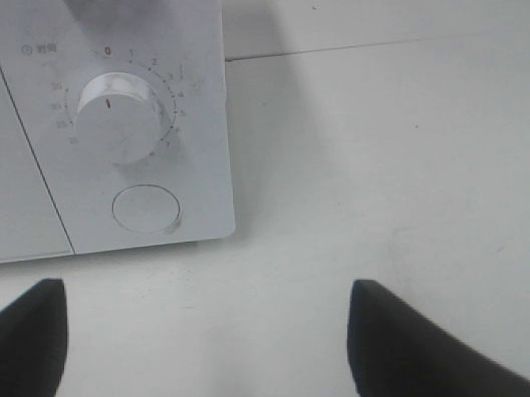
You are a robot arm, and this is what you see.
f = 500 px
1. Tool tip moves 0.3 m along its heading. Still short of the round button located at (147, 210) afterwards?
No.
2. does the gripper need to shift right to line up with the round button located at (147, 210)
No.
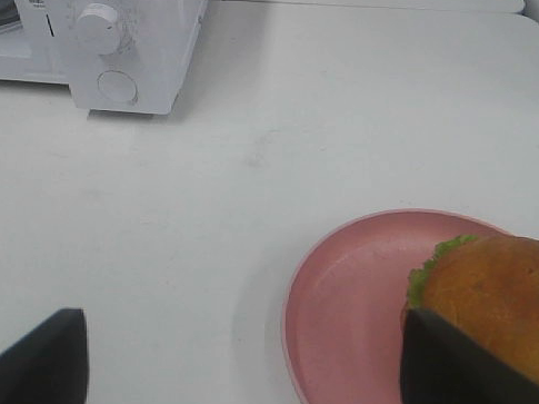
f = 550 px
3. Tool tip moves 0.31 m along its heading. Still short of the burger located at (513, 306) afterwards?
No.
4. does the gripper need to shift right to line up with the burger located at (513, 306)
Yes.
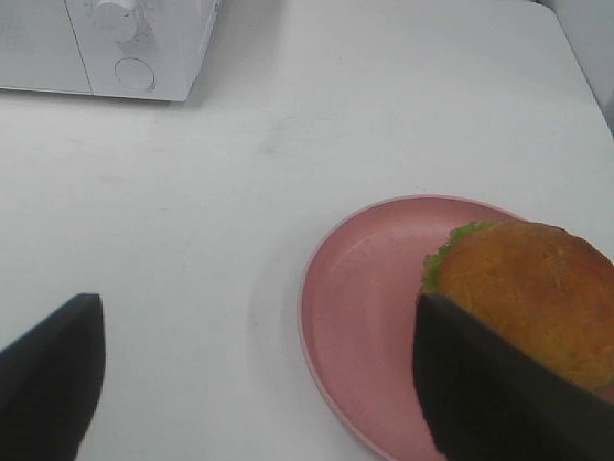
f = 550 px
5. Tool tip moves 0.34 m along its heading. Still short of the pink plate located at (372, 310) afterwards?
No.
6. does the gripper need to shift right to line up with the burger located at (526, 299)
Yes.
